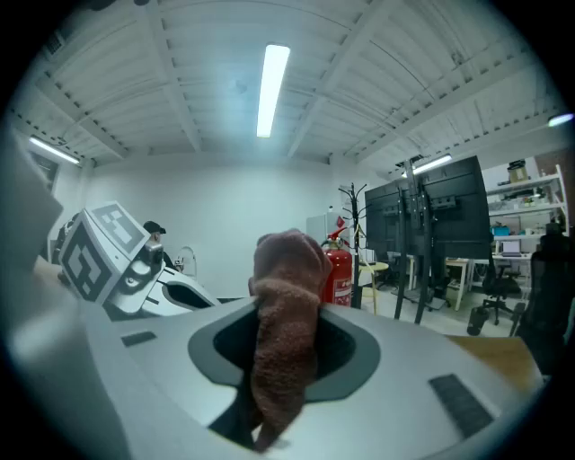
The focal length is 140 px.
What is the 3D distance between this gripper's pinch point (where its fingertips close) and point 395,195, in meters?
1.464

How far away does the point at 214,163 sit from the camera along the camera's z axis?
2.089 metres

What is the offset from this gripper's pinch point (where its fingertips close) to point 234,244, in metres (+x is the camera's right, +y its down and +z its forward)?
(-0.838, 0.223, 1.996)

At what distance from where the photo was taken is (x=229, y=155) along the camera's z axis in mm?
2166

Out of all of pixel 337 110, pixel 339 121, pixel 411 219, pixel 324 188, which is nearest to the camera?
pixel 411 219

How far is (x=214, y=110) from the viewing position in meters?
1.409

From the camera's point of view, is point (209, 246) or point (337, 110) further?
point (209, 246)

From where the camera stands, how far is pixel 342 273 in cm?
37.0

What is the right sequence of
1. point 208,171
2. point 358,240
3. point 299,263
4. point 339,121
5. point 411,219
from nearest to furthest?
point 299,263 < point 411,219 < point 358,240 < point 339,121 < point 208,171

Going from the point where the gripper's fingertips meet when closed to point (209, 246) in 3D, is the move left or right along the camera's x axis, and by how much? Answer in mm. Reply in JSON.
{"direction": "left", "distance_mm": 1219}

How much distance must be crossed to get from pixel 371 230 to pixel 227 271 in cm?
213.2

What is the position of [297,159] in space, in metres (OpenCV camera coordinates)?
(0.226, -1.346, 2.498)

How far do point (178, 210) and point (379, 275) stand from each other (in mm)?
4307

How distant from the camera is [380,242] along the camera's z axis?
1233 mm

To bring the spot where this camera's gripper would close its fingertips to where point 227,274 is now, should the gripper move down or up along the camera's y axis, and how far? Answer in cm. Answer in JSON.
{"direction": "down", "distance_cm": 70.8}

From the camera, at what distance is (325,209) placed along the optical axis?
2541 mm

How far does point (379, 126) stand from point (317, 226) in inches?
79.01

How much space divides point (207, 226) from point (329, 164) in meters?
2.637

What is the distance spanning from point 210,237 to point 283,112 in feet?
7.202

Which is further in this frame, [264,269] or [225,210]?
[225,210]

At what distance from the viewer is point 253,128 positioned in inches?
74.41

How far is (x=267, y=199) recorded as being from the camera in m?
2.285

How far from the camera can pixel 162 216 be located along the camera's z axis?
180.2 centimetres

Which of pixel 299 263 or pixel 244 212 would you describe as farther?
pixel 244 212

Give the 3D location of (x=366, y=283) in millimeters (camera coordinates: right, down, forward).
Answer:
(1665, 1164, 2477)

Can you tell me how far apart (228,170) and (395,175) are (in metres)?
4.058

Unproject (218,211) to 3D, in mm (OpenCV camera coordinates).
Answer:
(-1101, -264, 2071)
